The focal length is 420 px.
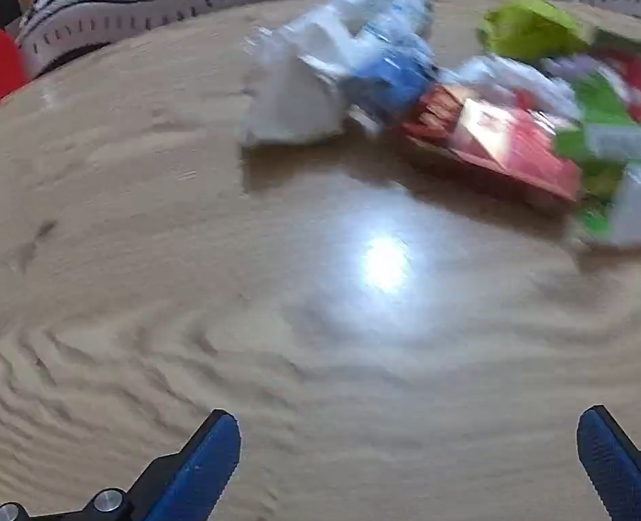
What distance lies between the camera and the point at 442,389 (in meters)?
0.15

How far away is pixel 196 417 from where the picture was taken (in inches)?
6.37

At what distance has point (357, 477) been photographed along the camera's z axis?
141 millimetres

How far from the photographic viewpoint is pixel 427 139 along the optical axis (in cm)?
20.1

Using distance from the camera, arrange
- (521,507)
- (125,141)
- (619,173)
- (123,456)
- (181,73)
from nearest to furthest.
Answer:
(521,507) < (123,456) < (619,173) < (125,141) < (181,73)

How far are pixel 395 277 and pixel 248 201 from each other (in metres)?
0.09

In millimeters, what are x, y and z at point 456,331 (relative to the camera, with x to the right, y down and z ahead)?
(57, 30, 168)

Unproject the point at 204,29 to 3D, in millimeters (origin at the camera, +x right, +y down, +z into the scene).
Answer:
(-126, -231, 367)

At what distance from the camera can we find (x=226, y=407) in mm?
163

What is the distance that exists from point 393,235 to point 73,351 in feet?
0.57

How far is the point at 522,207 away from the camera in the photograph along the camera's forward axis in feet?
0.66

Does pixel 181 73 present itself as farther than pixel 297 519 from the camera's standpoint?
Yes

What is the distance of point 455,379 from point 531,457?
0.148 feet

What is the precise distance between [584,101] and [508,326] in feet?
0.42

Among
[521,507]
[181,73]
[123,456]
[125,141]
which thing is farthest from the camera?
[181,73]

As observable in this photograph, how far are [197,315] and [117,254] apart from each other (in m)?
0.07

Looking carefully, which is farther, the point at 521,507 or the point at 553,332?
the point at 553,332

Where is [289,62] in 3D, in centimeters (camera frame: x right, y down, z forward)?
(-2.0, -10.3, 20.1)

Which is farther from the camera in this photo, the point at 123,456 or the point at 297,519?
the point at 123,456

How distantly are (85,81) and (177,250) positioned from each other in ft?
0.94

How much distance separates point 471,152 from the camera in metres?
0.19

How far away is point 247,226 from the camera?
0.21 metres

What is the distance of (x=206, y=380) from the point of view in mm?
171
